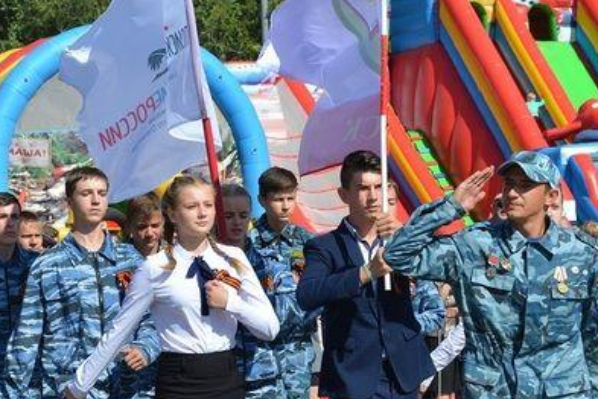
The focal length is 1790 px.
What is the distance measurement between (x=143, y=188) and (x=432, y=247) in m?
2.63

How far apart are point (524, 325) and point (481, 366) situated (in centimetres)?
21

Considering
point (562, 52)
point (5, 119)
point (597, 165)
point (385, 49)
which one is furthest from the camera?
point (562, 52)

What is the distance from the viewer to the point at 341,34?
8.79 meters

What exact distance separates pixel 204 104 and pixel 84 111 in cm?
136

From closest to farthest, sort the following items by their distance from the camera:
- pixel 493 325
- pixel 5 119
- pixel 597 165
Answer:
pixel 493 325, pixel 5 119, pixel 597 165

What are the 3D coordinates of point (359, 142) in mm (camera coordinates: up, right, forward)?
(268, 287, 8453)

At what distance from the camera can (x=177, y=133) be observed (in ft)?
28.1

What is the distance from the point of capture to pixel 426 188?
88.7ft

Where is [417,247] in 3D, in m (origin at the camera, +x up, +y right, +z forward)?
(-0.17, 0.43, 6.48)

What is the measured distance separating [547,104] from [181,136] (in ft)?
65.0

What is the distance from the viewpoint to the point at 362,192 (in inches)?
285

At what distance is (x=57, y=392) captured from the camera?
843 centimetres

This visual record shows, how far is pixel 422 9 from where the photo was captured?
28.7m

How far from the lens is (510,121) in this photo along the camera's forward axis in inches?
1052

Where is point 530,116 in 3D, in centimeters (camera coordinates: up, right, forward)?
(123, 343, 2663)

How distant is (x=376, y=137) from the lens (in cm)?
824

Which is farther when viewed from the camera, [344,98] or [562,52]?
[562,52]

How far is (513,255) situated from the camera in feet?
20.9

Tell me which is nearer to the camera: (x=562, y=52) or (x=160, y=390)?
(x=160, y=390)

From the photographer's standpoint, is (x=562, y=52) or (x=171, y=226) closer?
(x=171, y=226)

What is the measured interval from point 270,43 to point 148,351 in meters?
2.65

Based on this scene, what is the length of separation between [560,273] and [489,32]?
23244mm
